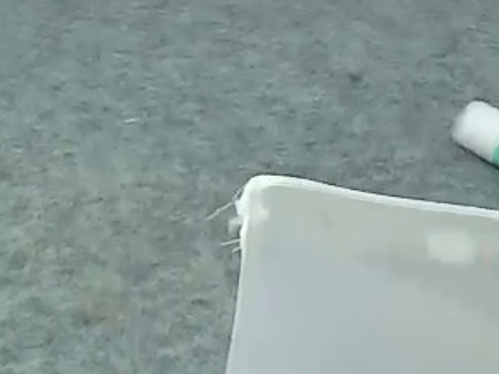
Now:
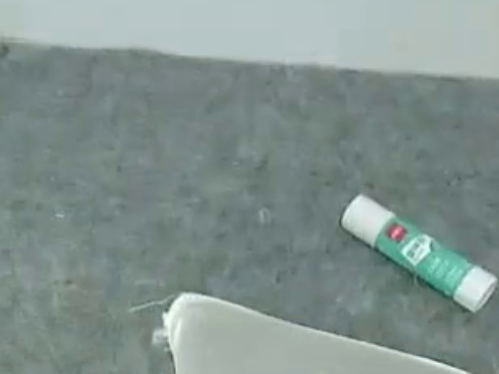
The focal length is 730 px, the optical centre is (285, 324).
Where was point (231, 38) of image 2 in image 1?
out of view
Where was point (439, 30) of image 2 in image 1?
out of view
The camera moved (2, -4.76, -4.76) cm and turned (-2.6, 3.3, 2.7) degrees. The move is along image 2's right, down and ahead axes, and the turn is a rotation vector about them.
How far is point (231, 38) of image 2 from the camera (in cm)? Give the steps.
In image 1: out of view, so can't triangulate
Depth by eye: about 44.6 cm
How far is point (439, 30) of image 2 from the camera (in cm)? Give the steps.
In image 1: out of view, so can't triangulate
Depth by eye: about 44.0 cm
